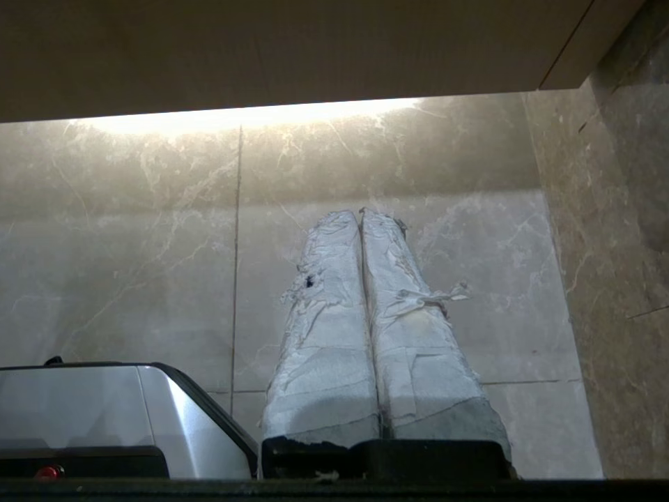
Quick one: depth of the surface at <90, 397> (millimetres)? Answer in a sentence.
The z-distance from the camera to the surface at <90, 397> is 488 millimetres.
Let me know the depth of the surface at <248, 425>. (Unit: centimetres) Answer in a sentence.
Measured from the camera, the surface at <248, 425> is 70.9 centimetres away.
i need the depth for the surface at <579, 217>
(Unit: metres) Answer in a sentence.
Seen from the camera, the surface at <579, 217> lies at a depth of 0.706 metres.
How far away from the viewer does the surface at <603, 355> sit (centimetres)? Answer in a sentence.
The surface at <603, 355> has a depth from the camera of 66.1 centimetres.
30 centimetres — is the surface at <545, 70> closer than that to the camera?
No.
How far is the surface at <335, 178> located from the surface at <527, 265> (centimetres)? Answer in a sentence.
The Euclidean distance from the surface at <335, 178> to the surface at <527, 265> measures 37.6 centimetres.
